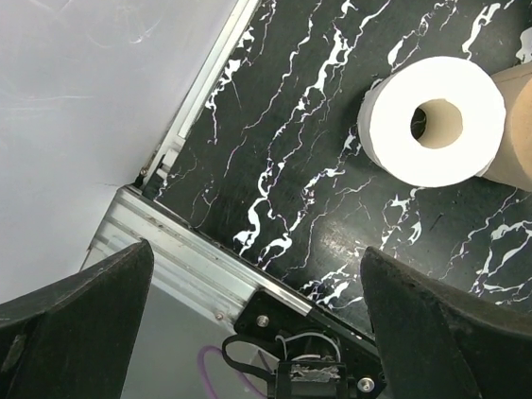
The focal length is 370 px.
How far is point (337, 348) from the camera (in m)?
0.431
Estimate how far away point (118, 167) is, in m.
0.412
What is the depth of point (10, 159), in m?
0.244
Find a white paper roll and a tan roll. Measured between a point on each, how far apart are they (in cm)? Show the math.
White paper roll: pixel (459, 99), depth ≈ 29.0 cm
Tan roll: pixel (531, 161), depth ≈ 28.7 cm
Offset across the image ≈ 7.4 cm
Depth offset = 29.0 - 28.7 = 0.3 cm
Total distance = √(offset across the image² + depth offset²) = √(7.4² + 0.3²) = 7.4 cm
